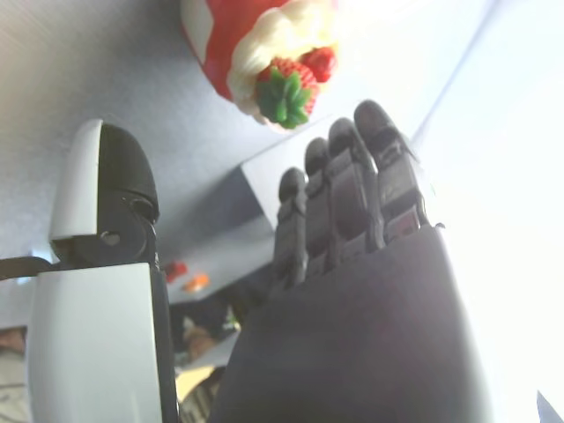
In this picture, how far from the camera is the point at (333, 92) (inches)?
9.4in
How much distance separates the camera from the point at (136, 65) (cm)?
13.6cm
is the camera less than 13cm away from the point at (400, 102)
No
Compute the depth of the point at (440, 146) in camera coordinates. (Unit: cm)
42.5cm
